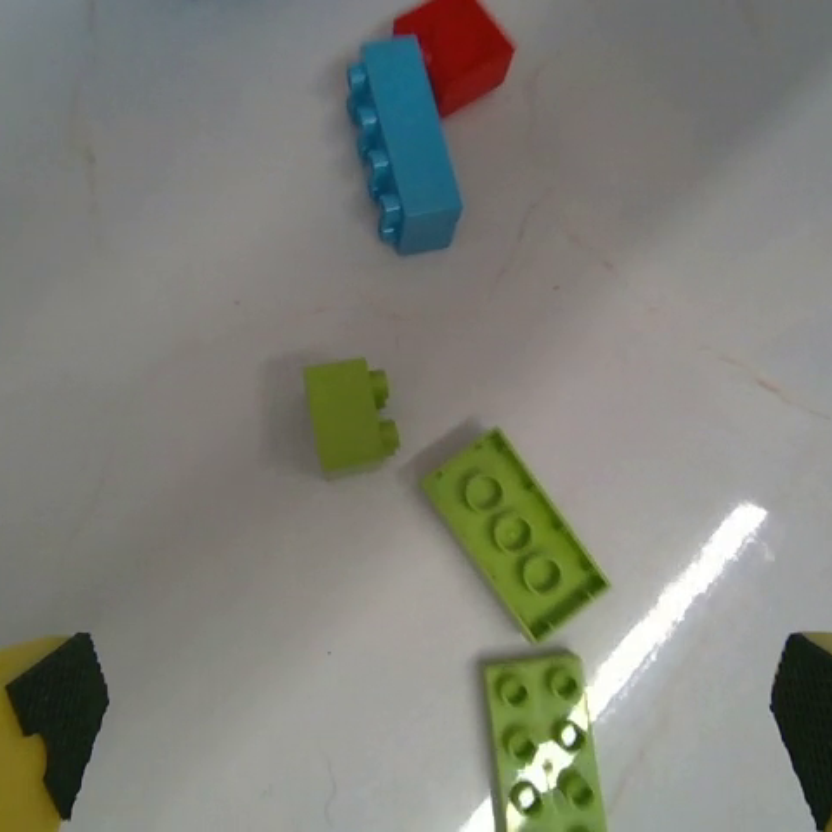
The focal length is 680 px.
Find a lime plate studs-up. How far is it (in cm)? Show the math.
Location: (545, 746)
Endpoints: (490, 751), (590, 738)
Span in the image = √((590 - 490)² + (751 - 738)²) = 101 px
Actual span ≈ 3.1 cm
Distance = focal length × actual span / span in the image = 680 × 3.1 / 101 = 20.9 cm
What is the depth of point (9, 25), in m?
0.242
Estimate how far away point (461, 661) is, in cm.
22.1
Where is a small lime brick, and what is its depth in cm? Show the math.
Location: (345, 416)
Endpoints: (342, 361), (362, 470)
Span in the image = √((362 - 342)² + (470 - 361)²) = 111 px
Actual span ≈ 3.3 cm
Distance = focal length × actual span / span in the image = 680 × 3.3 / 111 = 20.2 cm
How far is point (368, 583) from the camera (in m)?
0.222
